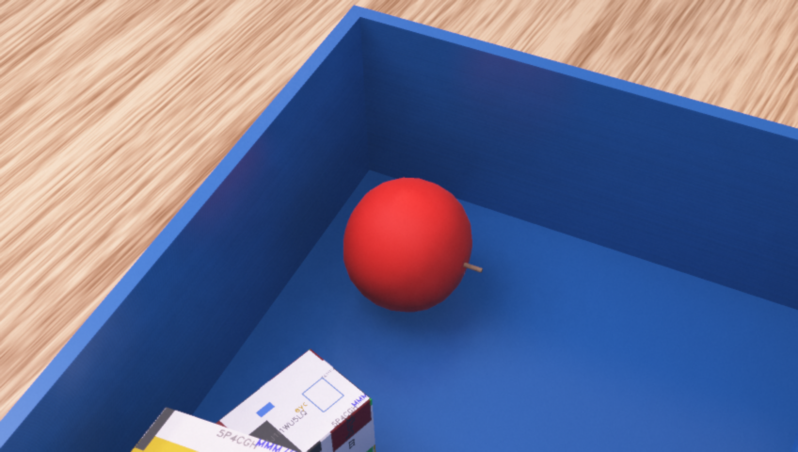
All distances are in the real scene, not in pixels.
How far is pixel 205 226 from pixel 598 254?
0.788ft

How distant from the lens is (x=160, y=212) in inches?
28.31

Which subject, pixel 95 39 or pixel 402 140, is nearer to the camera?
pixel 402 140

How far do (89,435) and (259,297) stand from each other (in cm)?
14.5

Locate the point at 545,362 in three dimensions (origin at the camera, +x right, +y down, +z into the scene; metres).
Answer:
(0.078, 0.073, 0.630)

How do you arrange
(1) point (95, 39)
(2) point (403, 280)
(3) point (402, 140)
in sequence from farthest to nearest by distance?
(1) point (95, 39), (3) point (402, 140), (2) point (403, 280)

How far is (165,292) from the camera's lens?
54.6 centimetres

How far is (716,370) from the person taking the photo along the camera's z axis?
62.4cm

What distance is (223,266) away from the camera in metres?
0.592

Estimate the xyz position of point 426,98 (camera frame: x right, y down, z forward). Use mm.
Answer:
(16, -72, 669)

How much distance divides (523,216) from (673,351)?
123 millimetres

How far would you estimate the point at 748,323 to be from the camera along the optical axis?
644 mm

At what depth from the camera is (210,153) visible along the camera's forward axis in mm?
754

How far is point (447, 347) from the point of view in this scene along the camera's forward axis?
25.13 inches

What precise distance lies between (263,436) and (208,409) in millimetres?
84

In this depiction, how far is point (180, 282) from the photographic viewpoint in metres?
0.556

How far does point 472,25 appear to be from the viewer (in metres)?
0.838

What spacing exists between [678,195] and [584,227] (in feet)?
0.220

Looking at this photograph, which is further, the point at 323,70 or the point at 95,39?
the point at 95,39

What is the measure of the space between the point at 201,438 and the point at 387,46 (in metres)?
0.257

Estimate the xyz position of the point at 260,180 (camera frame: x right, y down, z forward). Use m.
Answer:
(-0.071, -0.023, 0.600)

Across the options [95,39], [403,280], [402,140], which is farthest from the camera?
[95,39]

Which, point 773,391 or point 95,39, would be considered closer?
point 773,391
